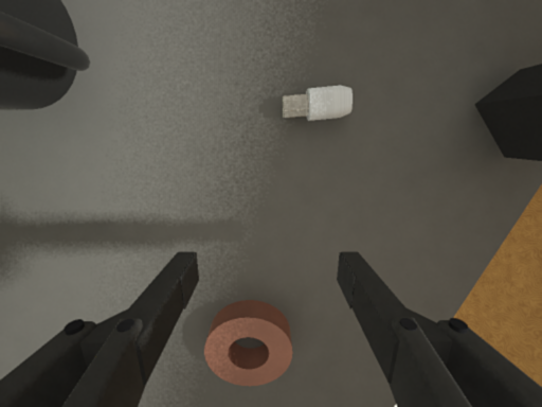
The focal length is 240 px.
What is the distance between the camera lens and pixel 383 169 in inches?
6.33

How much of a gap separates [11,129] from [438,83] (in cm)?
27.3

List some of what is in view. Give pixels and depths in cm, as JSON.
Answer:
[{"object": "plug", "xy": [319, 103], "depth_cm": 13.6}]

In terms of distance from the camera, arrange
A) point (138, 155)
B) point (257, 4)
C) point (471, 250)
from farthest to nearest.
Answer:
point (471, 250) → point (138, 155) → point (257, 4)

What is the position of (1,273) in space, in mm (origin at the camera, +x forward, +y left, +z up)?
(182, 208, -54)

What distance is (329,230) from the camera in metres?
0.174

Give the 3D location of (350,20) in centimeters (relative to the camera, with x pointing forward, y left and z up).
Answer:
(13.6, -4.6, 10.6)

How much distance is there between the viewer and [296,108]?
13.8 centimetres

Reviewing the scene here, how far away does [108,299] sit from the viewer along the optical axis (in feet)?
0.621

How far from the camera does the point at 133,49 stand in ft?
0.458

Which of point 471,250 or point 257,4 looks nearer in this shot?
point 257,4

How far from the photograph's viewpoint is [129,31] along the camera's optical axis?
13.7cm

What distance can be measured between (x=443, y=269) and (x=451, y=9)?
0.567 feet

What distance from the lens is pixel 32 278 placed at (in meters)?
0.183

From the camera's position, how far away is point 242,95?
5.79 inches

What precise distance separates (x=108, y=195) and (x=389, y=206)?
0.199 m

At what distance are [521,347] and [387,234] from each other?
0.484 m
